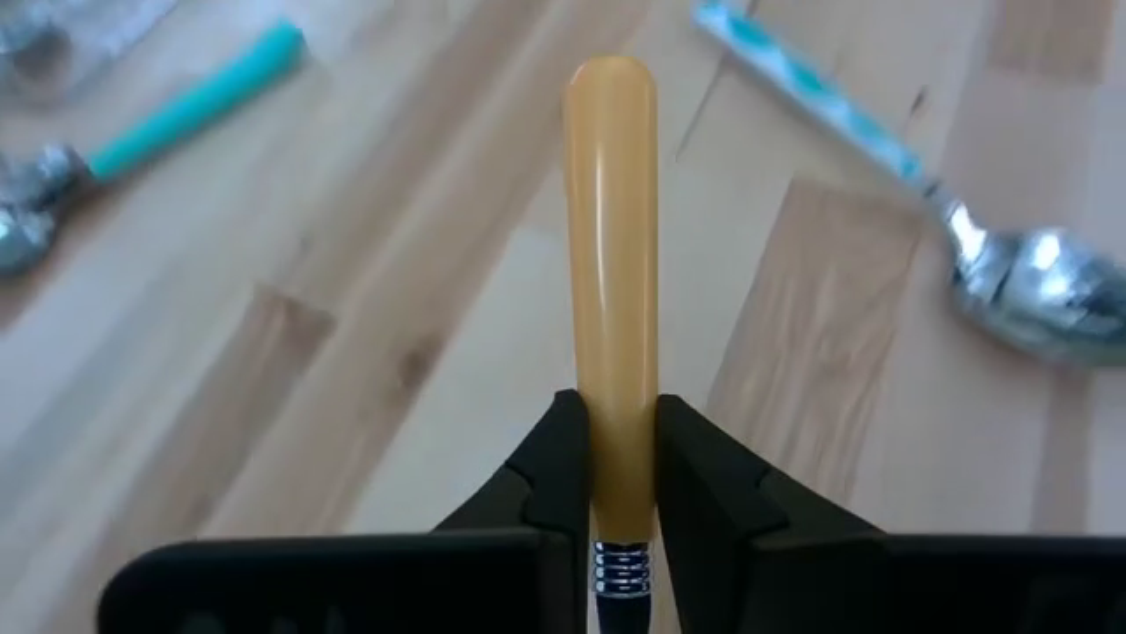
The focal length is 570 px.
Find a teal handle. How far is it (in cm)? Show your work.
Position in the image: (233, 87)
Edge pixels: (96, 180), (301, 35)
Apparent size = sqrt((301 - 96)^2 + (180 - 35)^2) = 251 px
Actual size: about 11.1 cm
Distance = focal length * actual size / apparent size = 570 * 11.1 / 251 = 25.2 cm
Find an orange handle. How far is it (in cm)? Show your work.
Position in the image: (611, 90)
Edge pixels: (609, 57), (614, 541)
Apparent size = sqrt((614 - 609)^2 + (541 - 57)^2) = 484 px
Actual size: about 8.1 cm
Distance = focal length * actual size / apparent size = 570 * 8.1 / 484 = 9.5 cm
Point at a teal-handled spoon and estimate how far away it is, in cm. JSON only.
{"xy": [41, 185], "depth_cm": 24.2}
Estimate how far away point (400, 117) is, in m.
0.248
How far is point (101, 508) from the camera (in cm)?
18.8
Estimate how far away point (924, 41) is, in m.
0.227
